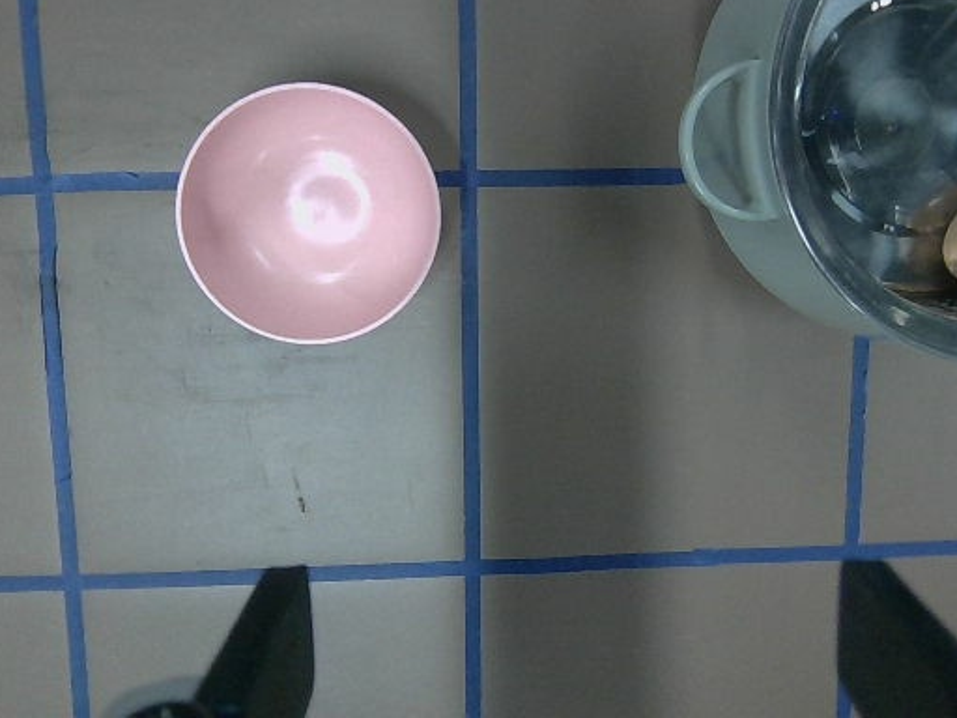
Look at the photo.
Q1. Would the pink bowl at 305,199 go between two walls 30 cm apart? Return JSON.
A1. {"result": true}

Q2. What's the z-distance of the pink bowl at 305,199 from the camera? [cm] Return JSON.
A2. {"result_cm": 49.1}

